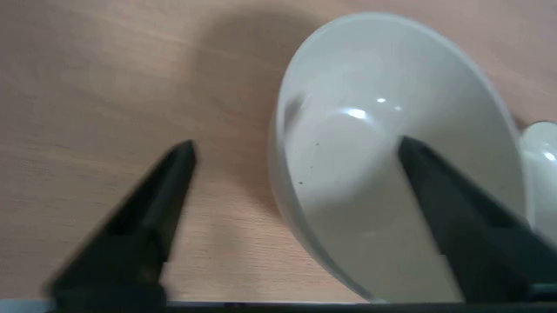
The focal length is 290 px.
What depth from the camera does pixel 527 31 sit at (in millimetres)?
310

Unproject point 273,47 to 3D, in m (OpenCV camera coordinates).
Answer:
(-0.003, -0.070, 0.175)

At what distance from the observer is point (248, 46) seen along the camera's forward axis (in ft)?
0.562

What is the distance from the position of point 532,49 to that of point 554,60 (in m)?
0.039

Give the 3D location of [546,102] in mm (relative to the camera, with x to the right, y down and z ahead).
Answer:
(264, -56, 275)

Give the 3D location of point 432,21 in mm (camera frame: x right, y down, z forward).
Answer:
(133, -119, 241)

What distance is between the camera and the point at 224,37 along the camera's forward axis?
16.7 centimetres

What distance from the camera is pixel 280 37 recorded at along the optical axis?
0.576ft

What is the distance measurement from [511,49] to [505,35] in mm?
18

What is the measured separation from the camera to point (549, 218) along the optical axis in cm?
22.1

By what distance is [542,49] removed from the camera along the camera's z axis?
1.013 feet

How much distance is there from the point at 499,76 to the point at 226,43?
0.822ft

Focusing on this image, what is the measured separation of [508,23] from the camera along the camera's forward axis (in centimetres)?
29.7

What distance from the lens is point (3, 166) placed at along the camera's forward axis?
0.124 metres

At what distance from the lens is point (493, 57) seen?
26.3 centimetres
